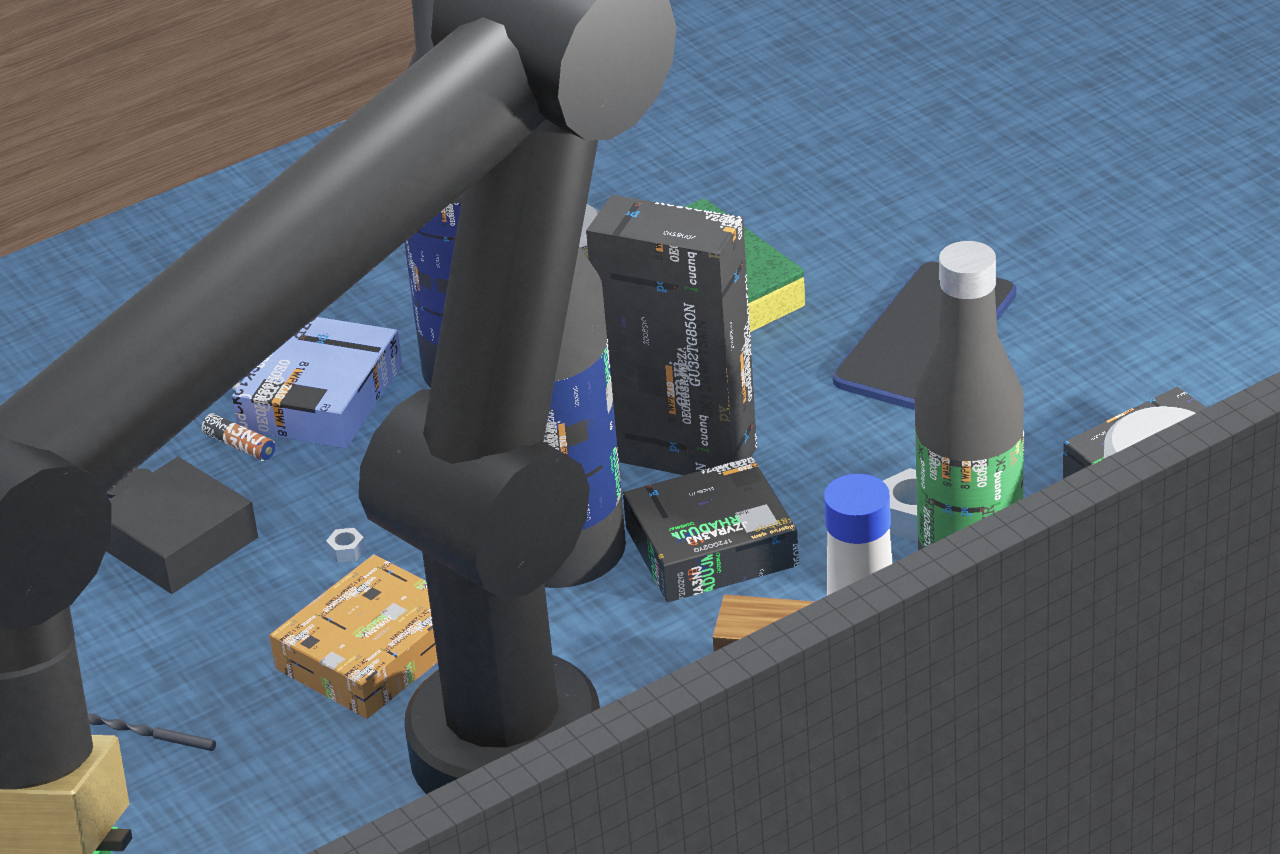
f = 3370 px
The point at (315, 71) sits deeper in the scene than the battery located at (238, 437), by 2.04 meters.
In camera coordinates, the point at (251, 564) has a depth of 2.01 meters.
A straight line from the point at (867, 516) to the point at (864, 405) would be 0.56 meters long.
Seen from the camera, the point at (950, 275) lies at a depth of 1.80 meters.
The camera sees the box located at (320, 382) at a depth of 2.10 meters.
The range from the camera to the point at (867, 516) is 1.53 meters.
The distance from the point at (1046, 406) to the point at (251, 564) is 0.50 meters.
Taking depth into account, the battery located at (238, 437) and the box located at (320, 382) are 0.06 meters apart.
